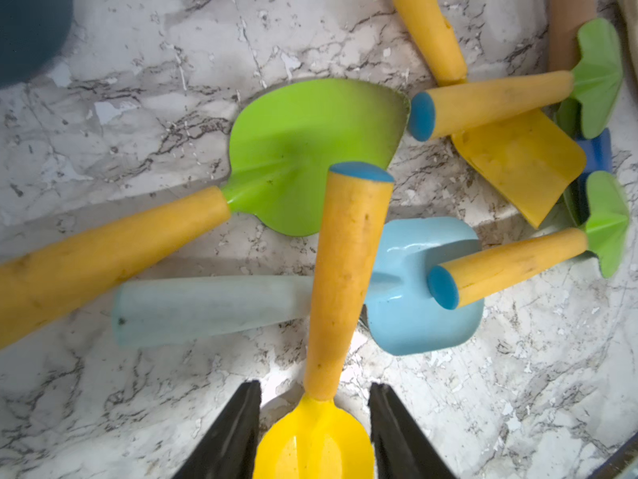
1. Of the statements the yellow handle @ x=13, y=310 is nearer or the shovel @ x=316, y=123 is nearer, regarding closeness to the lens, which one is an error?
The shovel is nearer.
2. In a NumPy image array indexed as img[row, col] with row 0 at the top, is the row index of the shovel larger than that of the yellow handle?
No.
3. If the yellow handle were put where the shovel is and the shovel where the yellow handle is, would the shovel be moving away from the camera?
No.
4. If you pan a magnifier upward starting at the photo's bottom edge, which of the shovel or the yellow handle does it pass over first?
The yellow handle.
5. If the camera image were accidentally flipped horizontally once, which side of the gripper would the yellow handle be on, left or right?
Right.
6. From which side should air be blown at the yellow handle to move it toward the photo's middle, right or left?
Left.
